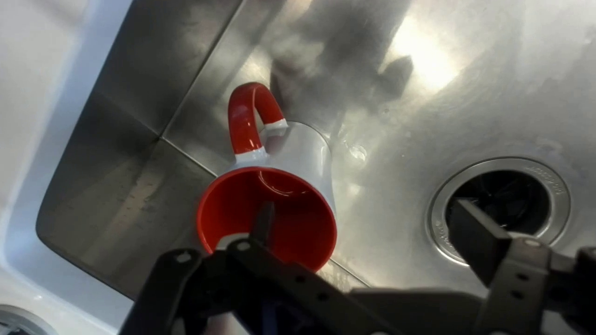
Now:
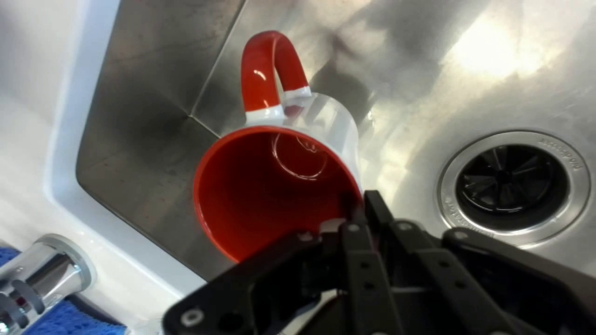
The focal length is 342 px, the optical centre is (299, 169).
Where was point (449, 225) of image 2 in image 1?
[437, 247]
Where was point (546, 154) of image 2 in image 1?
[532, 179]
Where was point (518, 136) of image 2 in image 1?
[508, 162]
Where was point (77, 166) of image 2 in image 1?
[38, 219]
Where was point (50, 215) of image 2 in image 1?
[1, 283]
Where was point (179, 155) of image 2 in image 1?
[154, 186]
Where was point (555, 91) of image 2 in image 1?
[545, 120]
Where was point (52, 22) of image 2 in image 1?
[24, 46]
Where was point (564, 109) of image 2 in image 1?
[552, 137]
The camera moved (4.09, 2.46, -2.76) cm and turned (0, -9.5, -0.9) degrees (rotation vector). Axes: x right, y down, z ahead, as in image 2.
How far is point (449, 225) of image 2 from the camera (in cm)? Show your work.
In image 1: (437, 247)
Lens distortion: small
Corrected for the turn = (437, 247) rotated by (0, 9.5, 0.9) degrees = (507, 257)
Parallax in x = 507 - 449 = 58 px
Pixels from centre = 507 - 299 = 208 px
Depth = (focal length × move right - pixels from centre × move ahead) / parallax = (342 × 4.09 - 208 × (-2.76)) / 58 = (1398.78 - (-574.08)) / 58 = 1972.86 / 58 = 34.0 cm
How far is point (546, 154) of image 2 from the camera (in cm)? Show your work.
In image 1: (532, 179)
Lens distortion: small
Corrected for the turn = (532, 179) rotated by (0, 9.5, 0.9) degrees = (626, 185)
Parallax in x = 626 - 546 = 80 px
Pixels from centre = 626 - 299 = 327 px
Depth = (focal length × move right - pixels from centre × move ahead) / parallax = (342 × 4.09 - 327 × (-2.76)) / 80 = (1398.78 - (-902.52)) / 80 = 2301.3 / 80 = 28.8 cm
